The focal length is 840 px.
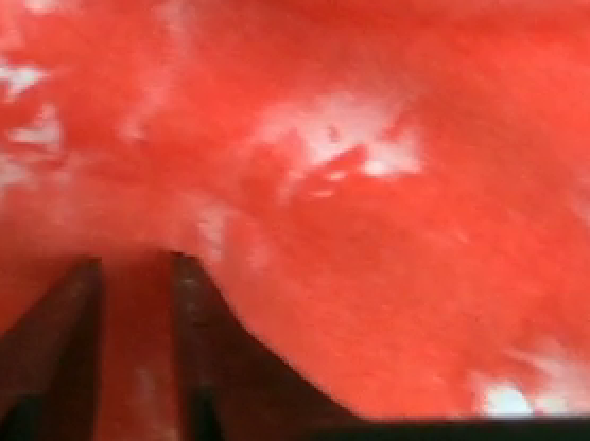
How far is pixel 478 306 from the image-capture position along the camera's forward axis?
16.3 cm

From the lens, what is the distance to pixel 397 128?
0.153m

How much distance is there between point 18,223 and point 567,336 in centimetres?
10.4

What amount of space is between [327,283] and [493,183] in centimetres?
3.6

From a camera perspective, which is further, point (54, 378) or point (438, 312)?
point (438, 312)

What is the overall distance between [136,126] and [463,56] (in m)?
0.059

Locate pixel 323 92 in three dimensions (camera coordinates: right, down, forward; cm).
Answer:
(0.5, -2.3, 15.0)

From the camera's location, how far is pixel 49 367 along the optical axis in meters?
0.092

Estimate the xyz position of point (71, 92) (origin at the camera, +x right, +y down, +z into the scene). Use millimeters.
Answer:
(-39, -23, 143)

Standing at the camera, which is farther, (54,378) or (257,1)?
(257,1)

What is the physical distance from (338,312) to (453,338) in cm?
2.2

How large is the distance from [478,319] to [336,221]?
0.107 feet

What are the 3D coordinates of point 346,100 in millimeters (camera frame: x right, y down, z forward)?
(9, -21, 151)

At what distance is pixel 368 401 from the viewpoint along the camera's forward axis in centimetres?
16.0

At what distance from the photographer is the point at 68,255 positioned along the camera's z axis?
14.8 centimetres

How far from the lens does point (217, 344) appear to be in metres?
0.102

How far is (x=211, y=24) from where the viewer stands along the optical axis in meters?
0.146

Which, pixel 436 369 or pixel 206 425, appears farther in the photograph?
pixel 436 369

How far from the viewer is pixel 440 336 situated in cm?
16.3

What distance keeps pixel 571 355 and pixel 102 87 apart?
0.100 metres

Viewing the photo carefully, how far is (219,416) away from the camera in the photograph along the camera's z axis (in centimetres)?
8.0
